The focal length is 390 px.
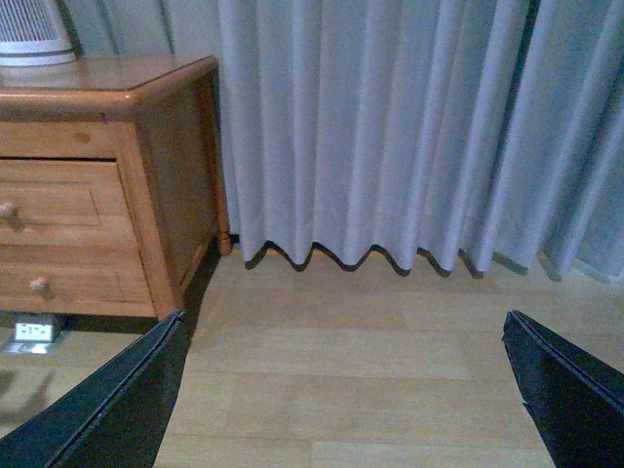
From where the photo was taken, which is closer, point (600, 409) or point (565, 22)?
point (600, 409)

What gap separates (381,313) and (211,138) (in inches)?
21.79

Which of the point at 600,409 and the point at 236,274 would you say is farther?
the point at 236,274

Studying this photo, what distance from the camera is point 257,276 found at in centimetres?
100.4

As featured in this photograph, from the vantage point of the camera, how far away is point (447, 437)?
0.64m

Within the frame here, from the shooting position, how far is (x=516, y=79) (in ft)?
2.55

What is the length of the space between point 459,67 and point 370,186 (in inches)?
11.96

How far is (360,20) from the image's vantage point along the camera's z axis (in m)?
0.73

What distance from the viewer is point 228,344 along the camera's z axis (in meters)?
0.81

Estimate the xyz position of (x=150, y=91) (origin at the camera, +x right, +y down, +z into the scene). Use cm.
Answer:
(-22.5, -20.5, 53.7)

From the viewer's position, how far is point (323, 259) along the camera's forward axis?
1.07m

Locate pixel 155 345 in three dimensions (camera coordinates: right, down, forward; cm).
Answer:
(-3.4, 2.3, 8.4)

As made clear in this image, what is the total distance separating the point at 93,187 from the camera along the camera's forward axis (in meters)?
0.57

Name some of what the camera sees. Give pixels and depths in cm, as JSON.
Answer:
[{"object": "nightstand", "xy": [116, 106], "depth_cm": 50.5}, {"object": "pale wooden floor", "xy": [342, 351], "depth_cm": 79.5}]

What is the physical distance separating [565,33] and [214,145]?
2.474 ft

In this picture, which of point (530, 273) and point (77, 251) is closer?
point (77, 251)

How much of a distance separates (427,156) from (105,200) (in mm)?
625

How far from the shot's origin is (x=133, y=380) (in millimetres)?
75
